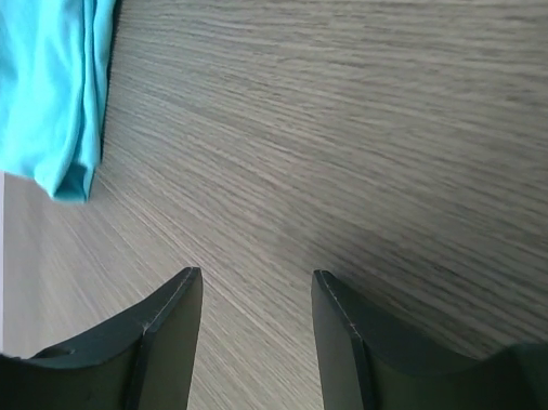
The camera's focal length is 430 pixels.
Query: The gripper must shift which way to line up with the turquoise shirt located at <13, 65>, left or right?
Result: Left
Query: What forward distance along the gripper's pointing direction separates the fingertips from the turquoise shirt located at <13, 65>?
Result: 20.7 cm
